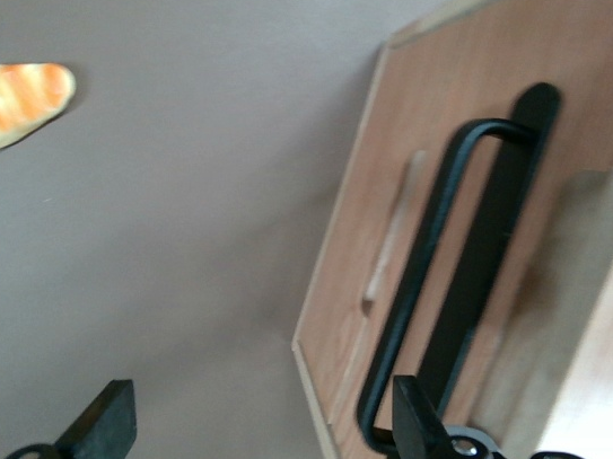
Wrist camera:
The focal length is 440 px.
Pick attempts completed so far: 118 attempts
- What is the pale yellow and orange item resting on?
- It is resting on the grey surface.
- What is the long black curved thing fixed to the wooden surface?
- A handle
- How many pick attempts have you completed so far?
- I have completed 118 pick attempts so far.
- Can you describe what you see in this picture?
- A wooden object with a black handle sits on a plain grey surface, with a pale yellow and orange item at the left edge and dark gripper fingers at the bottom.
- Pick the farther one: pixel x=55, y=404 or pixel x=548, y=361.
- Pixel x=55, y=404.
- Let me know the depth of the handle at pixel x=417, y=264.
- Roughly 19.6 cm.
